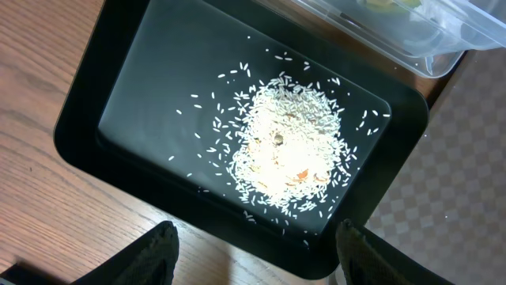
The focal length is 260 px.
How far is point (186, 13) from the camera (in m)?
0.231
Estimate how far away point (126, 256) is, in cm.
6.7
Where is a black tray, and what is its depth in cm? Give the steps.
Position in the image: (155, 60)
Endpoints: (88, 46), (383, 193)
Apparent span = √((383 − 88)² + (193 − 46)²) = 330 px
Physical span ≈ 27.5 cm
Distance = focal length × physical span / apparent span = 260 × 27.5 / 330 = 21.7 cm
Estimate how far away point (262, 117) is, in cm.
24.3
